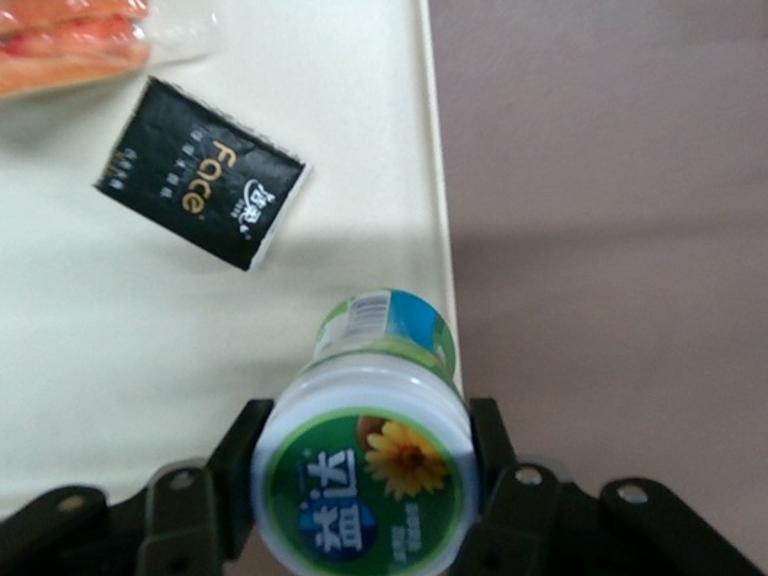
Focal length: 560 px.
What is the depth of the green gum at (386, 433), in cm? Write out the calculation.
Actual size ≈ 4.7 cm
Opposite edges: (262, 433), (470, 433)
Size in the image = 470 - 262 = 208 px
Distance = focal length · actual size / size in the image = 560 · 4.7 / 208 = 12.7 cm
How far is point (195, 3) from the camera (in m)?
0.25
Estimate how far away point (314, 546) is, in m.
0.13
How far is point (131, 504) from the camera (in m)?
0.10
